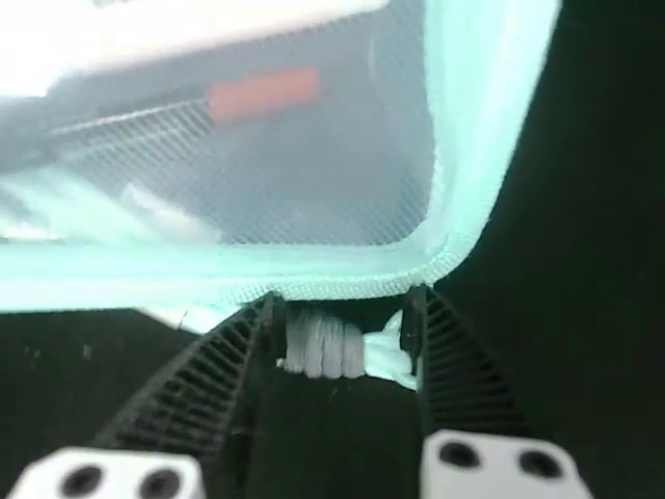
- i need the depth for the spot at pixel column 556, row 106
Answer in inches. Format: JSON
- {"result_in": 5}
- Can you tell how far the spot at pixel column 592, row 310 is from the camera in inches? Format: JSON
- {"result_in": 6}
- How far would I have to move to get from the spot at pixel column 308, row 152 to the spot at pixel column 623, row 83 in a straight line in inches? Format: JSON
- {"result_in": 3}
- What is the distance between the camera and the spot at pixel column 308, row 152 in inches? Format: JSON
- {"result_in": 5}
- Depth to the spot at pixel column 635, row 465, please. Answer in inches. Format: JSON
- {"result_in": 6}
